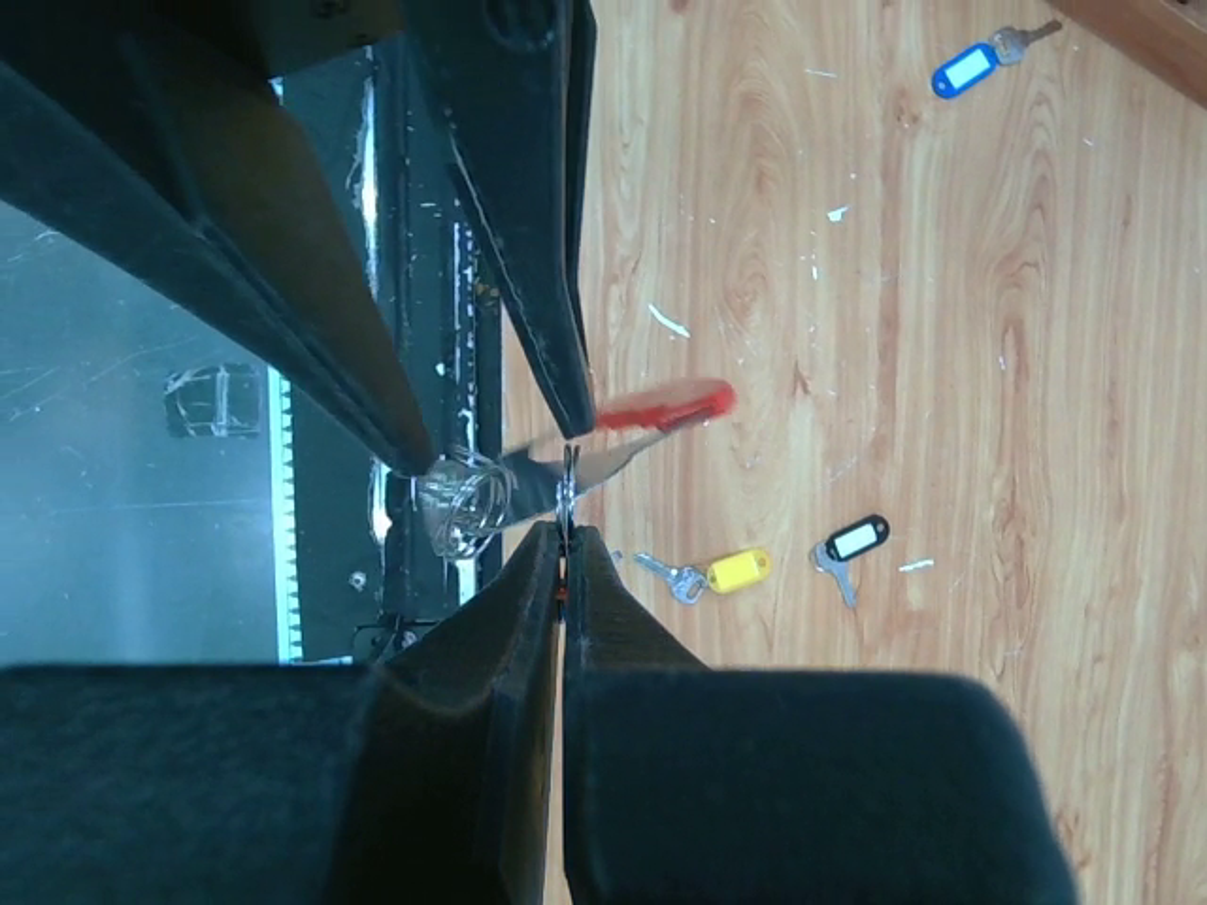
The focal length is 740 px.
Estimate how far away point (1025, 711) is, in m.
0.54
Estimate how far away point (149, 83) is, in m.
0.08
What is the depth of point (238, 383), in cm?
46.4
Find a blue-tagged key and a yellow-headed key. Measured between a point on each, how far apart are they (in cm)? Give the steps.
Blue-tagged key: pixel (974, 65), depth ~ 49.5 cm
Yellow-headed key: pixel (747, 566), depth ~ 50.2 cm
Difference across the image ~ 37.6 cm
Depth difference = 50.2 - 49.5 = 0.7 cm
Straight-line distance = sqrt(difference across the image**2 + depth difference**2) = sqrt(37.6**2 + 0.7**2) = 37.6 cm
